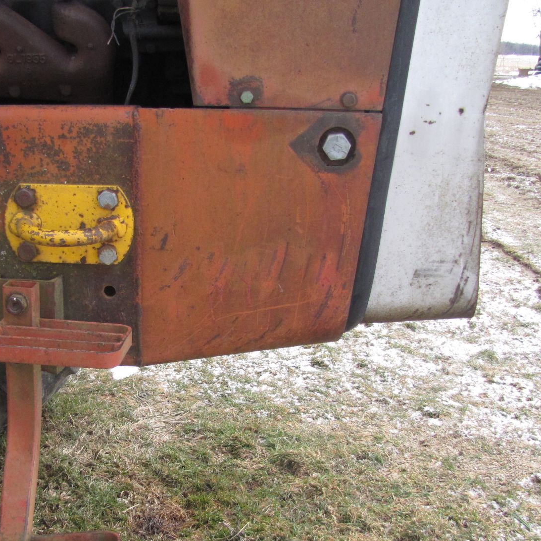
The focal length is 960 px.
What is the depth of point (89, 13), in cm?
169.6
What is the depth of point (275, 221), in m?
1.55
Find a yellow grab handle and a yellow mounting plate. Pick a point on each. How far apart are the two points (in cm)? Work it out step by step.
Yellow grab handle: at (65, 237), depth ≈ 149.1 cm
Yellow mounting plate: at (70, 223), depth ≈ 151.5 cm
Offset across the image ≈ 2.4 cm
Depth offset = 151.5 - 149.1 = 2.4 cm
Straight-line distance = √(offset across the image² + depth offset²) = √(2.4² + 2.4²) = 3.4 cm
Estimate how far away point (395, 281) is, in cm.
165.7
